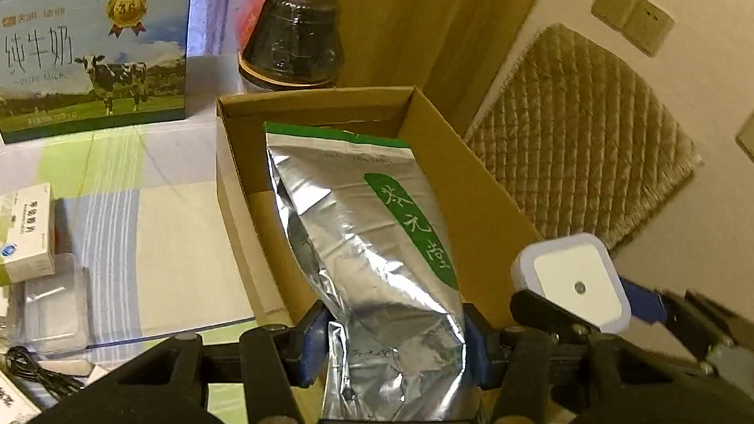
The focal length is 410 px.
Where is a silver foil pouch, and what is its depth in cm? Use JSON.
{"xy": [372, 247], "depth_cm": 13.5}
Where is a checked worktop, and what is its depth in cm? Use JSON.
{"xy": [150, 214], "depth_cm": 36.3}
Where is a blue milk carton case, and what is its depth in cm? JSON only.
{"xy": [87, 44], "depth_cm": 31.5}
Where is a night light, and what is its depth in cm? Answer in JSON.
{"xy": [575, 282], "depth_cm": 20.8}
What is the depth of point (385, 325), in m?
0.128
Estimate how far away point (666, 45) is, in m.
0.561
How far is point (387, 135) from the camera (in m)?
0.457
